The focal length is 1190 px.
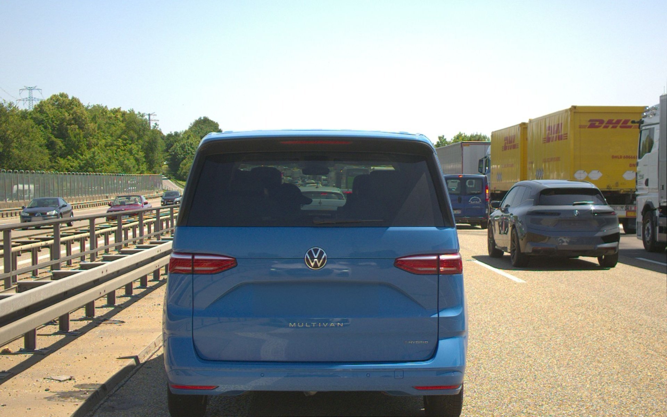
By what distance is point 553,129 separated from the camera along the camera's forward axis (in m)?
41.8

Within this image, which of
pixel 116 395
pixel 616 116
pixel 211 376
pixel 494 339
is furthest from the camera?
pixel 616 116

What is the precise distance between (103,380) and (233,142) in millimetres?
2854

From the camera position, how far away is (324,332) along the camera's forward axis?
687 centimetres

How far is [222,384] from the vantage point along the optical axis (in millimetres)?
6810

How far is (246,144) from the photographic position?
6.90 meters

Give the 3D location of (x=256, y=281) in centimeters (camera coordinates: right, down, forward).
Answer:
(-43, 44, 685)

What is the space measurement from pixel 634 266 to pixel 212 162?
1814 cm

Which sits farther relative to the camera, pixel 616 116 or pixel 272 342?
pixel 616 116

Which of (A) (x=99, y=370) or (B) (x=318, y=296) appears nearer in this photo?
(B) (x=318, y=296)

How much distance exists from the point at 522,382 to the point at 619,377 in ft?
2.81

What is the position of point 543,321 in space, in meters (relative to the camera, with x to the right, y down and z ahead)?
(2.46, 1.35, 13.76)

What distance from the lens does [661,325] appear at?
44.3 ft

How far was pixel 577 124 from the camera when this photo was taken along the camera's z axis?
38018 millimetres

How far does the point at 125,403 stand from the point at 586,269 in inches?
617

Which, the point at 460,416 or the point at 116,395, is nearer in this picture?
the point at 460,416

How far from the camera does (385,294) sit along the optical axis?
6911 millimetres

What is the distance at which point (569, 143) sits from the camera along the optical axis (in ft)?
129

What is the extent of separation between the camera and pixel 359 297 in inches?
272

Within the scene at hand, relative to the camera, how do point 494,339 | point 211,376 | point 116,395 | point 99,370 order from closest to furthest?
point 211,376 < point 116,395 < point 99,370 < point 494,339

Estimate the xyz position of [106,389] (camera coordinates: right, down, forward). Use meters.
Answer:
(-1.62, 1.32, 8.57)

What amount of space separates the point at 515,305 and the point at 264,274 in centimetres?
926

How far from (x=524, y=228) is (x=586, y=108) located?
15240 mm
